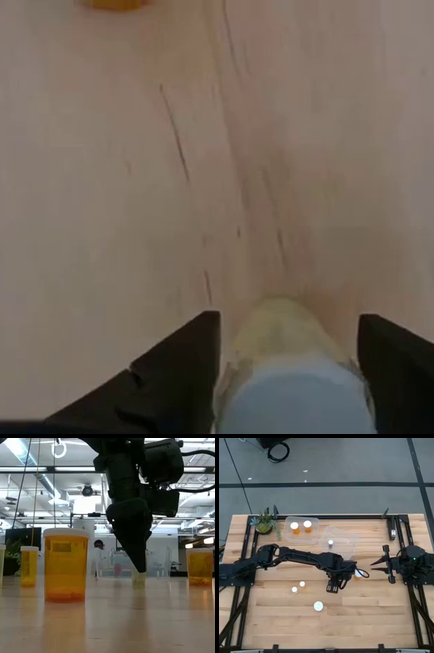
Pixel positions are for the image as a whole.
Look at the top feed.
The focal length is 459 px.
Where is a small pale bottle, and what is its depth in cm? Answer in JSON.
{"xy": [293, 403], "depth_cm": 6.8}
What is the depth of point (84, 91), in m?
0.123
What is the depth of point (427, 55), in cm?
12.2
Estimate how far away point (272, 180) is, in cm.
12.6
